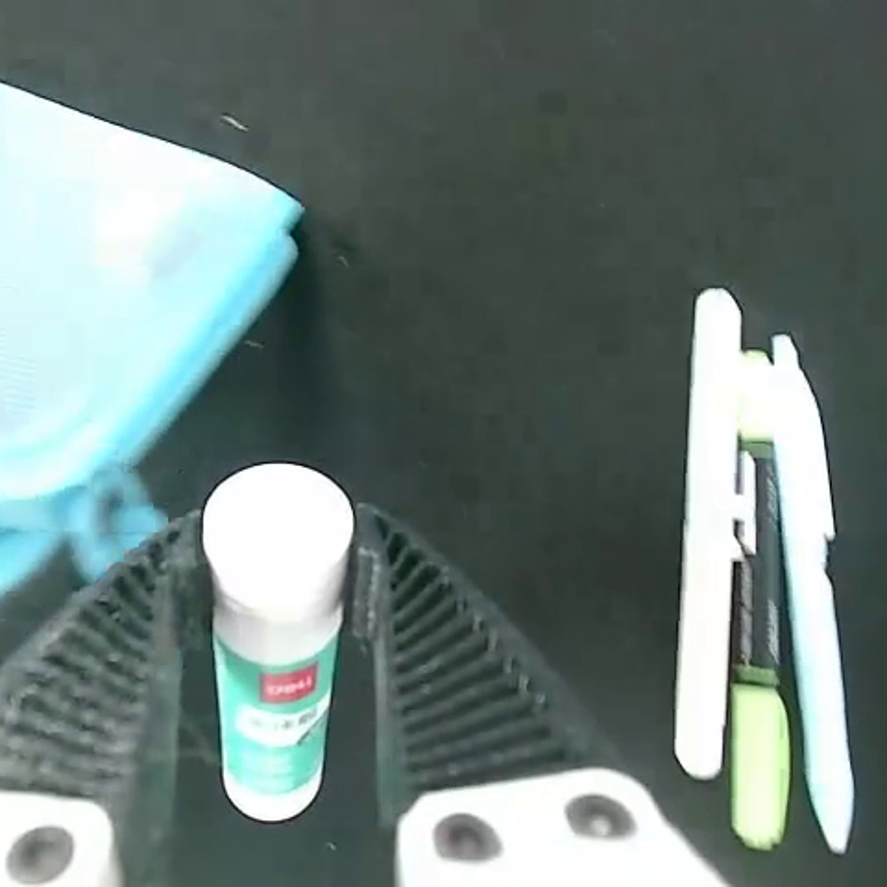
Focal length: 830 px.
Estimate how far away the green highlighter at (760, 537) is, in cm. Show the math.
Physical span ≈ 14.7 cm
Edge pixels: (760, 352), (760, 849)
Span in pixels = 849 - 352 = 497 px
Depth = focal length × physical span / span in pixels = 830 × 14.7 / 497 = 24.5 cm
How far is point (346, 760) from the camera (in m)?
0.24
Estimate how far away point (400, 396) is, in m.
0.27
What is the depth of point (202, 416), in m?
0.27
